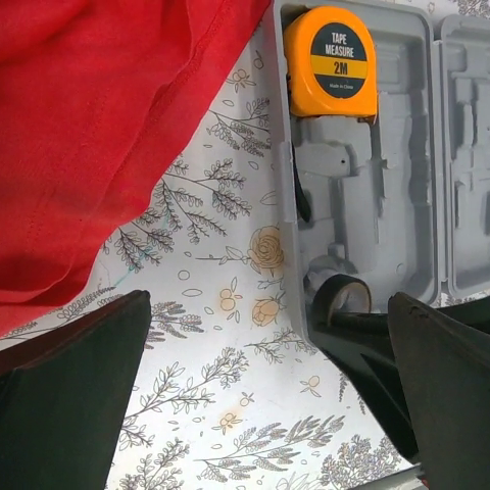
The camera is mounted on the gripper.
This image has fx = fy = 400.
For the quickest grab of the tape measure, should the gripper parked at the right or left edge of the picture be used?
Right

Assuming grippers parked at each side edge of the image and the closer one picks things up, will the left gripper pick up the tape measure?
No

